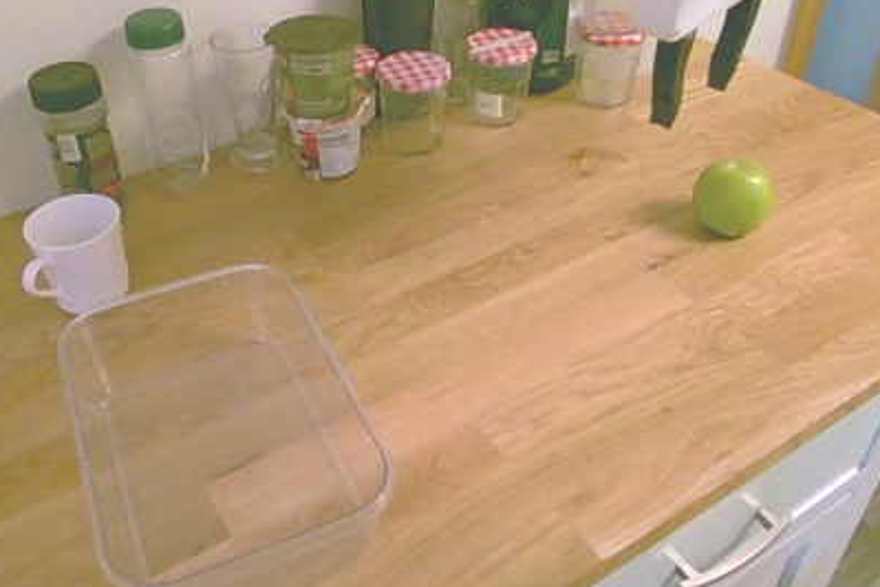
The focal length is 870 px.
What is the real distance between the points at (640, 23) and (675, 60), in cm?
6.0
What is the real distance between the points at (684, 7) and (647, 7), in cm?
2.6
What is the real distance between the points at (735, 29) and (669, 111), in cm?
9.8
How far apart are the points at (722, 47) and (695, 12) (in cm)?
13.6
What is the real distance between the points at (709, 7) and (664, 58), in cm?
5.3
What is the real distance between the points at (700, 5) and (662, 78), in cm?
7.7
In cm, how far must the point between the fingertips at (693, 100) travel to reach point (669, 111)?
5.2
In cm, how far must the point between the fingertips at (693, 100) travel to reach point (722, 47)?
5.3
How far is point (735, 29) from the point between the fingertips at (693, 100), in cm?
6.6
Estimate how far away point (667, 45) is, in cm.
67.6
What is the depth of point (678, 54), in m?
0.673
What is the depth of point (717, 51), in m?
0.757
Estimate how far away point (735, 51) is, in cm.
74.5
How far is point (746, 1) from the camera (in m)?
0.717
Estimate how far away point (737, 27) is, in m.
0.733
